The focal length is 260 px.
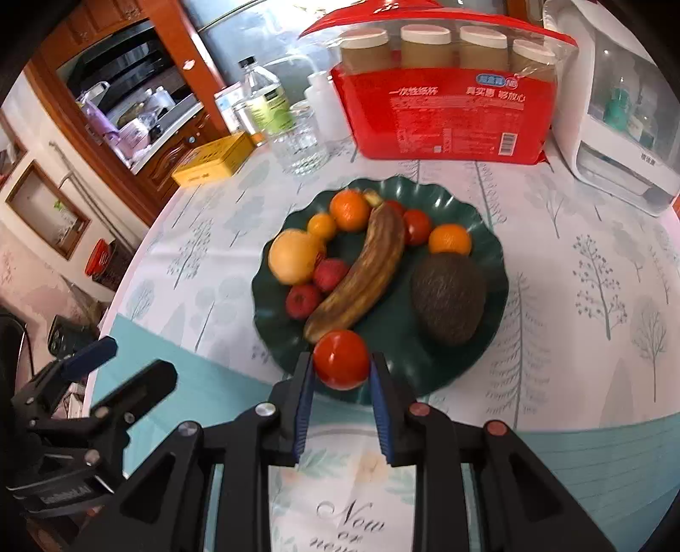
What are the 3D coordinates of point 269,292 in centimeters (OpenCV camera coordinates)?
(-7.2, 0.1, 25.4)

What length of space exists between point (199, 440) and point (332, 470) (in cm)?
16.3

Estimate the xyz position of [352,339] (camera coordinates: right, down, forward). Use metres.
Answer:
(0.005, 0.021, 0.113)

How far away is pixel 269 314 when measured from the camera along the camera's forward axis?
0.791 feet

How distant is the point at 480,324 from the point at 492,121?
0.827 ft

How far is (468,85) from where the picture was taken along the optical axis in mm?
193

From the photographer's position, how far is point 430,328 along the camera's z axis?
182 mm

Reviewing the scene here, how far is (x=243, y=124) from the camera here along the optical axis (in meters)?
0.432

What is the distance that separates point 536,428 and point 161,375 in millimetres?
267

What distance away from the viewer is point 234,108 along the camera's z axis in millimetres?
400

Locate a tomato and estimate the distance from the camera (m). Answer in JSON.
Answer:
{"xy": [341, 359], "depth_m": 0.109}

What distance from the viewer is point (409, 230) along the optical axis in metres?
0.233

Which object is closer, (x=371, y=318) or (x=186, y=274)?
(x=371, y=318)

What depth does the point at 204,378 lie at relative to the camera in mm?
251

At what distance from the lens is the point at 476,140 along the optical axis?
0.264 meters

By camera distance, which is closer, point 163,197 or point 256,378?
point 256,378

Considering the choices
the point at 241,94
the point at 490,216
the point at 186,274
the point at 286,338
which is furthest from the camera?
the point at 241,94

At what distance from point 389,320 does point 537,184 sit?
28.4cm
